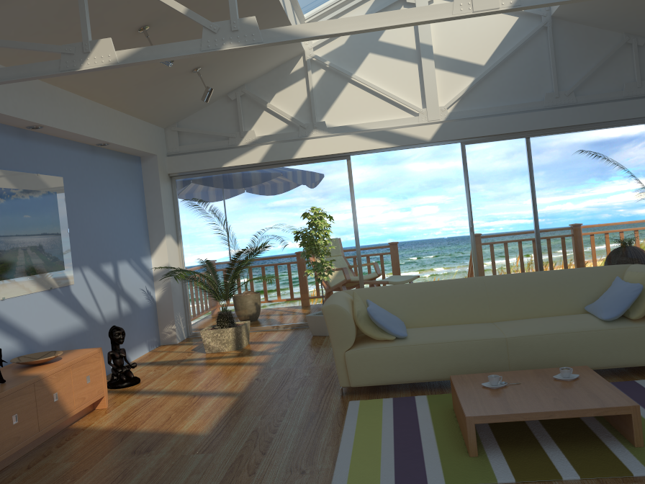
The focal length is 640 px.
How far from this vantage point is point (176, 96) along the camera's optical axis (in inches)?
267

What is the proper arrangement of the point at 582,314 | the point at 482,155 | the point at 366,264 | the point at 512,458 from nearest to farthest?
the point at 512,458, the point at 582,314, the point at 482,155, the point at 366,264

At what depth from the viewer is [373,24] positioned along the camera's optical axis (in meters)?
3.47

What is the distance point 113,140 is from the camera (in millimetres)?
6162

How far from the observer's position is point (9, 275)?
4600 millimetres

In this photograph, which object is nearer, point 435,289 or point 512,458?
point 512,458

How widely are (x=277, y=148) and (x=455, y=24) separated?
2484mm

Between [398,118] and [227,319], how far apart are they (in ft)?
9.92

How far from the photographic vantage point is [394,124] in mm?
7381

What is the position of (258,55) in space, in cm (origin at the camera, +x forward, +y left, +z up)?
(682, 69, 201)

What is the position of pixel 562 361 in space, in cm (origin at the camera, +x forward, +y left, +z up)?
(424, -157, -79)

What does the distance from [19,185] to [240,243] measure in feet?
10.5

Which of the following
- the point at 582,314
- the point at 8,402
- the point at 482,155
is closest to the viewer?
the point at 8,402

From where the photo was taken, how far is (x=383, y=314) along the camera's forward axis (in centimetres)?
457

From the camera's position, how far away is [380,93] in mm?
7432

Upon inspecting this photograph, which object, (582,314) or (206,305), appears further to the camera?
(206,305)

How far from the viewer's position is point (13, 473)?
3.57m

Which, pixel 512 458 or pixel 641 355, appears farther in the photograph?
pixel 641 355

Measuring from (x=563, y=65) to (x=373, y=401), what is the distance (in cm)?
488

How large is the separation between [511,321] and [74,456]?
309cm

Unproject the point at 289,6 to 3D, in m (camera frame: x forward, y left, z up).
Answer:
(6.38, 0.34, 2.37)

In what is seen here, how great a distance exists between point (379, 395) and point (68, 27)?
333cm

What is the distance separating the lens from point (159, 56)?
360 cm
